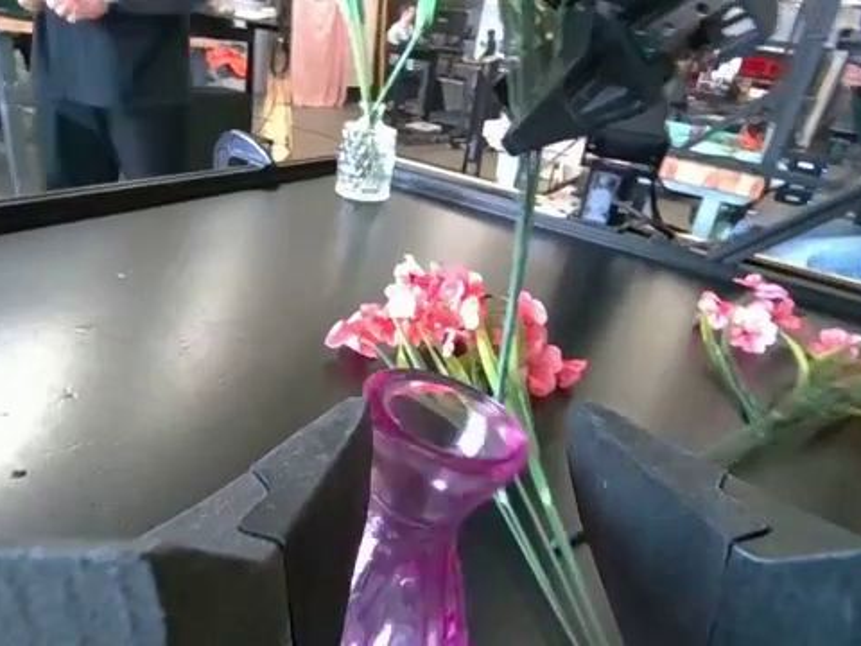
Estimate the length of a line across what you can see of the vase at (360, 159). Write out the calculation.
Real size ~ 6.8 cm
Opposite edges: (337, 157), (394, 162)
Size in pixels = sqrt((394 - 337)**2 + (162 - 157)**2) = 57 px
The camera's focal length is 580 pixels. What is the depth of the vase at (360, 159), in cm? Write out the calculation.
Depth = focal length * real size / size in pixels = 580 * 6.8 / 57 = 69.2 cm
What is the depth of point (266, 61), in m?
4.37
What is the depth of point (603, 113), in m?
0.30
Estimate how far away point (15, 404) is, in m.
0.27
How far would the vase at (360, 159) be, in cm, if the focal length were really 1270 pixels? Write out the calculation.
Depth = focal length * real size / size in pixels = 1270 * 6.8 / 57 = 151.5 cm
